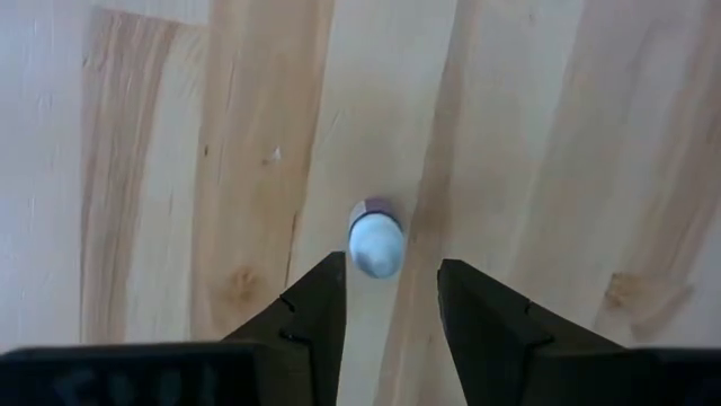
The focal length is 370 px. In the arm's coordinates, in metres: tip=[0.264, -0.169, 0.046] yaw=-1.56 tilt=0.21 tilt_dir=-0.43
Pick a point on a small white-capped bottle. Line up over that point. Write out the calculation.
Small white-capped bottle: pixel (374, 239)
Going straight down, the gripper lands at: (392, 261)
Gap right in the image ≈ -0.006 m
Gap up in the image ≈ 0.007 m
Image right, in the arm's axes = (cos(yaw), sin(yaw)) = (cos(-1.56), sin(-1.56)) = (0.011, -1.000)
Image up, in the arm's axes = (-sin(yaw), cos(yaw)) = (1.000, 0.011)
Move = gap right · image right + gap up · image up = -0.006 · (0.011, -1.000) + 0.007 · (1.000, 0.011) = (0.007, 0.006) m
Target = tip + move = (0.264, -0.169) + (0.007, 0.006) = (0.271, -0.163) m
Length of the move = √(0.007² + 0.006²) = 0.009 m
Lined up to begin with (within 0.02 m)? 0.009 < 0.02, so yes
